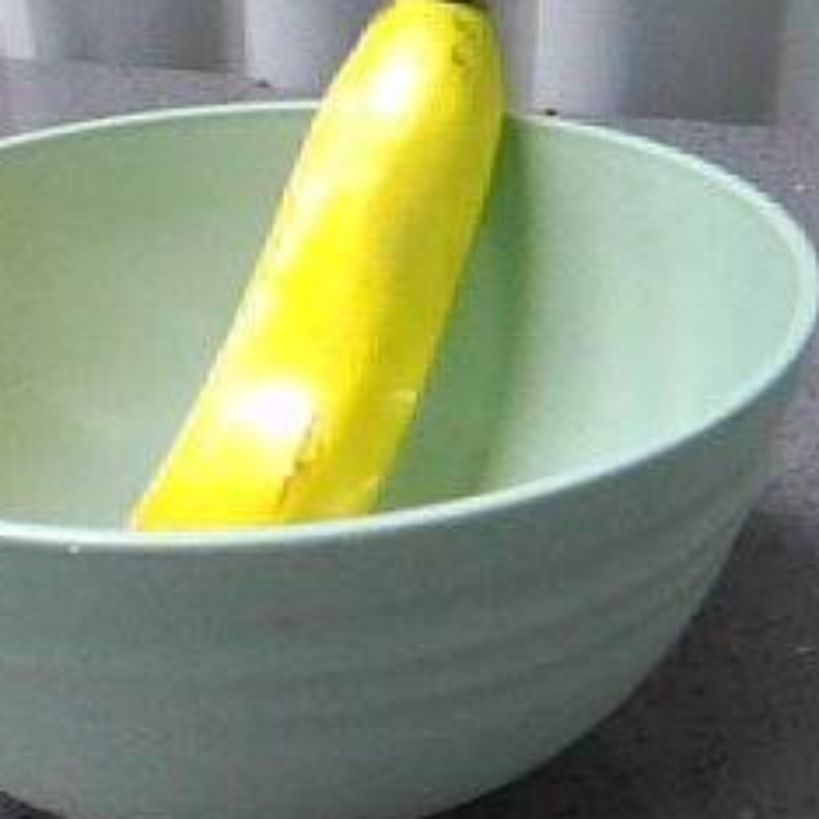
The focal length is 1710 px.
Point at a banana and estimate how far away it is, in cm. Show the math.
Location: (292, 428)
Edges: (270, 238), (445, 318)
Apparent span = √((445 - 270)² + (318 - 238)²) = 192 px
True span ≈ 4.0 cm
Depth = focal length × true span / apparent span = 1710 × 4.0 / 192 = 35.6 cm
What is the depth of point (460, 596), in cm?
23.4
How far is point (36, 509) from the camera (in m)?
0.381
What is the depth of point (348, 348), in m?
0.340
